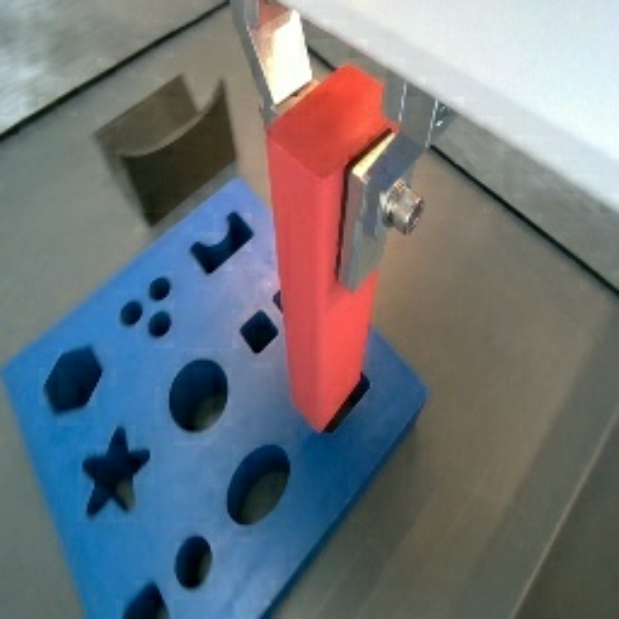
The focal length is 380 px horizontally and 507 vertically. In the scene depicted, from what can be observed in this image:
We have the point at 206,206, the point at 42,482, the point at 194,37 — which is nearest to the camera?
the point at 42,482

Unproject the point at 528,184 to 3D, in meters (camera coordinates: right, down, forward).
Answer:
(0.229, -0.097, 0.380)

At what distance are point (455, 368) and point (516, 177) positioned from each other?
177 millimetres

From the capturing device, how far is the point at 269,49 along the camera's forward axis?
12.3 centimetres

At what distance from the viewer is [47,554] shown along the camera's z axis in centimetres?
27.5

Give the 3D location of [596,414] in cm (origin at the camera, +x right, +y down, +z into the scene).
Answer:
(23.6, 6.2, 30.2)

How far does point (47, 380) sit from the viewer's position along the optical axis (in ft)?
0.912

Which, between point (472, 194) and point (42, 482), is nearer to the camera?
point (42, 482)

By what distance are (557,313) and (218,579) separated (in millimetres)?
327

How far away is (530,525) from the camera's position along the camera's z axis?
0.271 metres

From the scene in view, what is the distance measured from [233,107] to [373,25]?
44.1 cm

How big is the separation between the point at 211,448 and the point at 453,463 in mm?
183

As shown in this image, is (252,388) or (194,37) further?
(194,37)

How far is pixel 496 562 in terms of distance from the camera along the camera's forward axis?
262mm

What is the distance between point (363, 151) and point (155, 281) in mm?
241

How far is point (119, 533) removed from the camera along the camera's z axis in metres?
0.233

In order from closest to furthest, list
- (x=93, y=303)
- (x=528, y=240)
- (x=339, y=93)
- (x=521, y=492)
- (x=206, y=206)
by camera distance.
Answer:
1. (x=339, y=93)
2. (x=521, y=492)
3. (x=93, y=303)
4. (x=206, y=206)
5. (x=528, y=240)

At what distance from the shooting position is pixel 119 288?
309 mm

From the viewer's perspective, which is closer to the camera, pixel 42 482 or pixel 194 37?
pixel 42 482

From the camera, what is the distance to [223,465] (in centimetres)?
24.8

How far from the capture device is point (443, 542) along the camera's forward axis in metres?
0.269

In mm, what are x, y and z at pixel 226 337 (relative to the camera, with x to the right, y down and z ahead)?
(-58, 14, 287)

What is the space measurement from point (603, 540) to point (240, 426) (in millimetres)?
237
